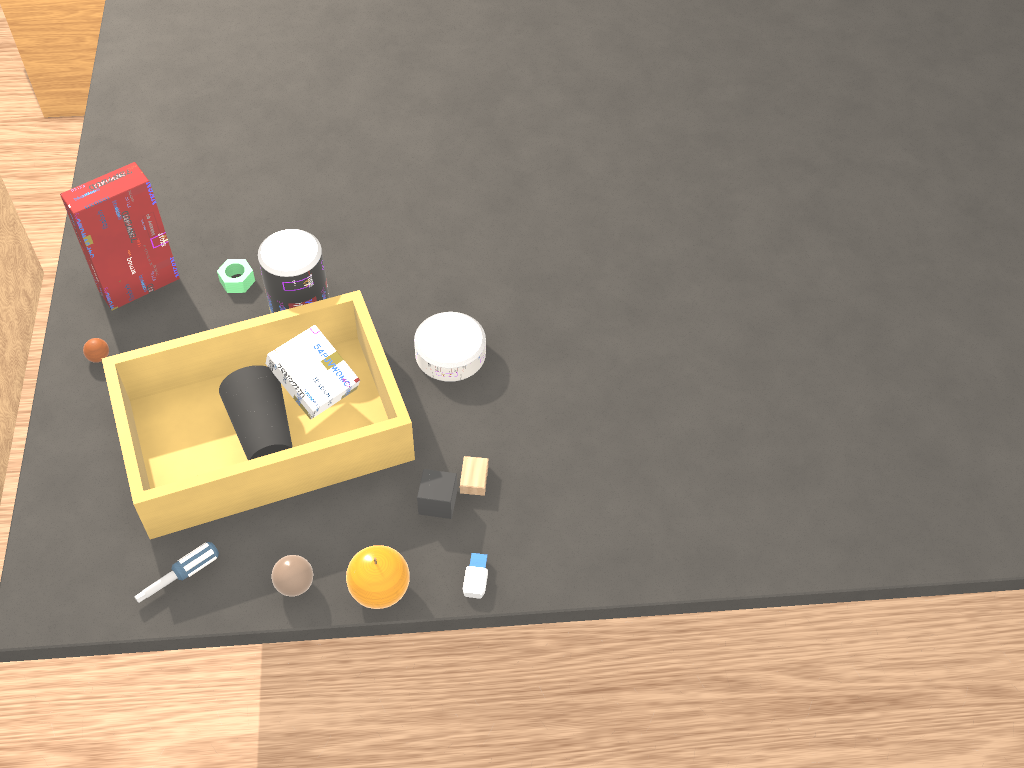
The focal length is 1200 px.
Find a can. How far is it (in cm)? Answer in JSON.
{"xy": [292, 269], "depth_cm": 138.4}
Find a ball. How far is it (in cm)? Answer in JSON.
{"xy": [95, 350], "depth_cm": 141.6}
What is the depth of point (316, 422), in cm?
138.9
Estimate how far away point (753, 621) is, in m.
2.021
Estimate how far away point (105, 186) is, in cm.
137.1
